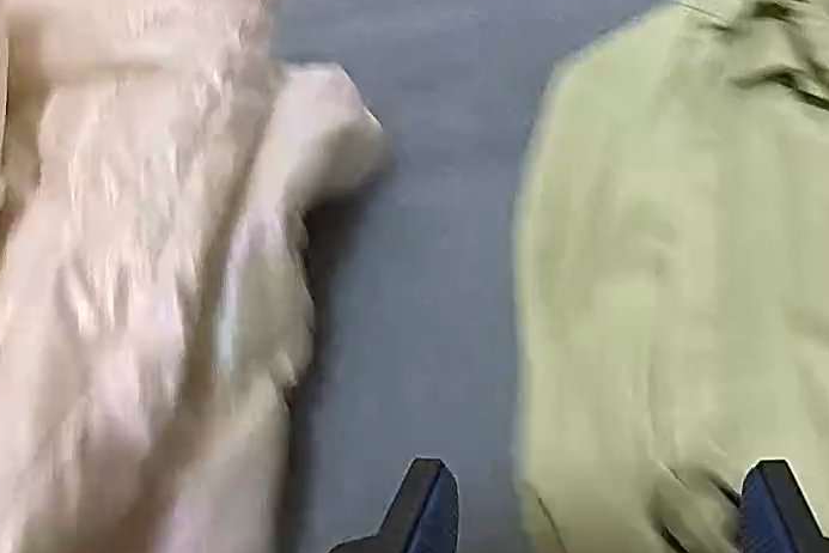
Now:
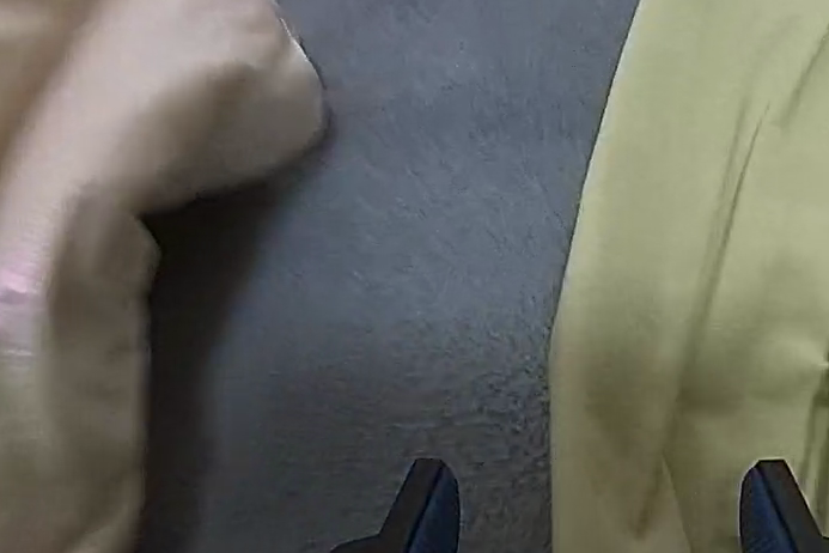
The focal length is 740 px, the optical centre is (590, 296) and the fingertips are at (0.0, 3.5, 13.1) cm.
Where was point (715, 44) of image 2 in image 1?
[601, 101]
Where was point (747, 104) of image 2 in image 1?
[620, 139]
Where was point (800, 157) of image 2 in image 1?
[653, 165]
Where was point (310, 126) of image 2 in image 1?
[382, 160]
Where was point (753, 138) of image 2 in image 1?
[624, 161]
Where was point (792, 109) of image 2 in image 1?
[647, 136]
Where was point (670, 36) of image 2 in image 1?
[577, 89]
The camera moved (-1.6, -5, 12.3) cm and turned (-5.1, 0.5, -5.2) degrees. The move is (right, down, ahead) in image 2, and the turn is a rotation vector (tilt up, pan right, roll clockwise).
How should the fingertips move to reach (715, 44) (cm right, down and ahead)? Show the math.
In image 1: (601, 101)
Lens distortion: small
Without the rotation = (601, 101) rotated by (5.1, -0.5, 5.2) degrees = (616, 30)
Disparity in x = 616 - 715 = -99 px
Pixels from centre = 616 - 590 = 26 px
Depth = (focal length * move right - pixels from centre * move ahead) / disparity = (740 * (-1.6) - 26 * 12.3) / (-99) = (-1184 - 319.8) / (-99) = -1503.8 / (-99) = 15.2 cm
Right of the camera: about 2.7 cm
Down from the camera: about -5.5 cm
From the fingertips = (right, down, depth) - fingertips = (2.7, -5.5, 15.2) - (0.0, 3.5, 13.1) = (2.7, -9.0, 2.1) cm
Between the fingers? no
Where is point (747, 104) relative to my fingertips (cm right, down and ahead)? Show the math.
In image 1: (620, 139)
Lens distortion: small
Without the rotation = (620, 139) rotated by (5.1, -0.5, 5.2) degrees = (632, 72)
Disparity in x = 632 - 747 = -115 px
Pixels from centre = 632 - 590 = 42 px
Depth = (focal length * move right - pixels from centre * move ahead) / disparity = (740 * (-1.6) - 42 * 12.3) / (-115) = (-1184 - 516.6) / (-115) = -1700.6 / (-115) = 14.8 cm
Right of the camera: about 3.3 cm
Down from the camera: about -4.0 cm
From the fingertips = (right, down, depth) - fingertips = (3.3, -4.0, 14.8) - (0.0, 3.5, 13.1) = (3.3, -7.5, 1.7) cm
Between the fingers? no
